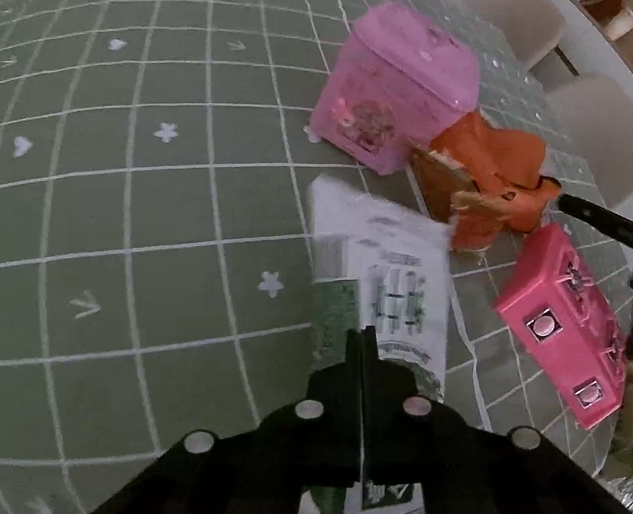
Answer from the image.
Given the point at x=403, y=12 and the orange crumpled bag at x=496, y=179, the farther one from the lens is the orange crumpled bag at x=496, y=179.
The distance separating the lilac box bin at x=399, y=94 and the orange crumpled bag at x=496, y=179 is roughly 10.0 cm.
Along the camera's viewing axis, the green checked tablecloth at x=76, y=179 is 15.6 cm out.
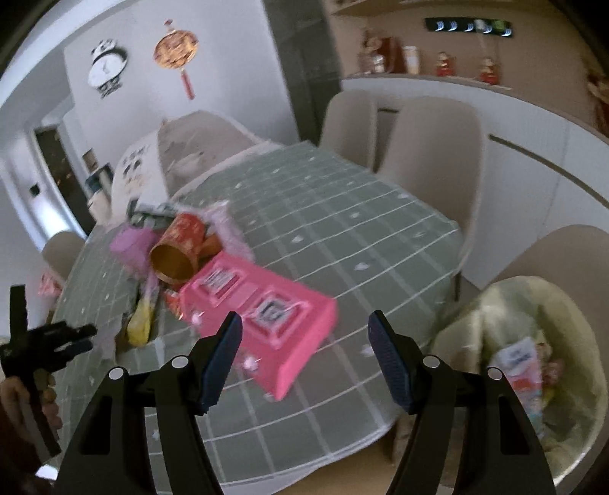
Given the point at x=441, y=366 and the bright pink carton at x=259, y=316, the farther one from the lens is the bright pink carton at x=259, y=316.
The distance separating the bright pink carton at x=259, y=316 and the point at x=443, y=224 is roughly 27.6 cm.
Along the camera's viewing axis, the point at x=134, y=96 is 116.3 cm out.
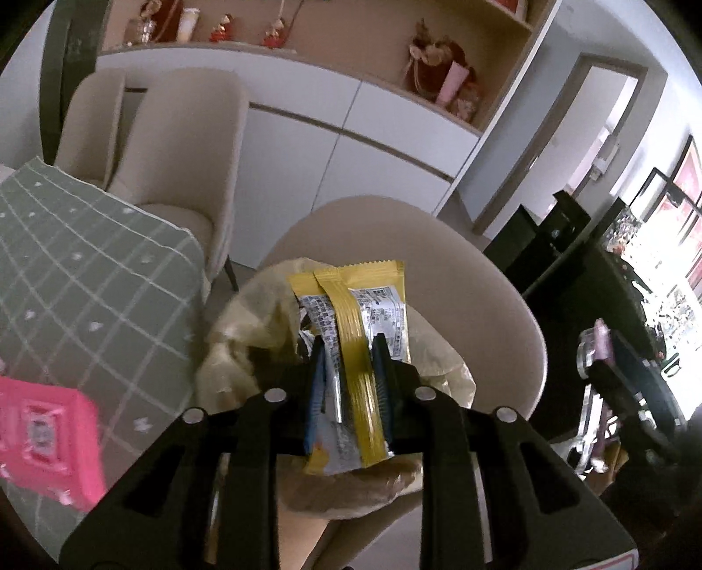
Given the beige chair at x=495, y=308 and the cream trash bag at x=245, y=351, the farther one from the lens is the beige chair.
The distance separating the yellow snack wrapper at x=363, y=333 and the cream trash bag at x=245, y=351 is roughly 11.8 cm.
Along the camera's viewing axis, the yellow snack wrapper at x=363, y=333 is 11.4 cm out.
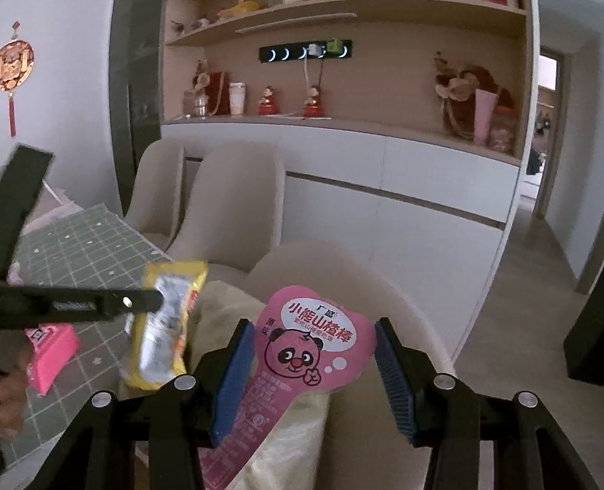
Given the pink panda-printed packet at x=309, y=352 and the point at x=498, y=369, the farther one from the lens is the point at x=498, y=369.
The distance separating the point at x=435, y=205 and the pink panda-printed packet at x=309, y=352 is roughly 83.5 cm.
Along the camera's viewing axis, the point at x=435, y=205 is 82.1 cm out.
